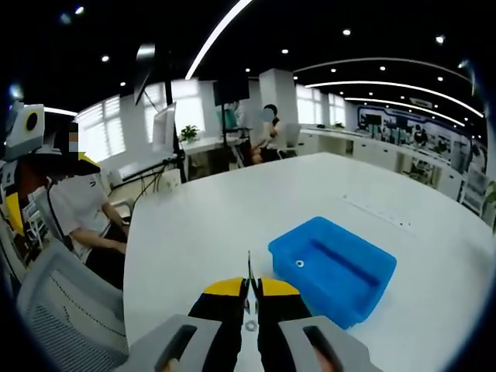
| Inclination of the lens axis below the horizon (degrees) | 22 |
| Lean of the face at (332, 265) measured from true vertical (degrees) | 89 |
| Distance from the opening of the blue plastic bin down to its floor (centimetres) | 5 |
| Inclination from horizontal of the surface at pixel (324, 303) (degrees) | 90 |
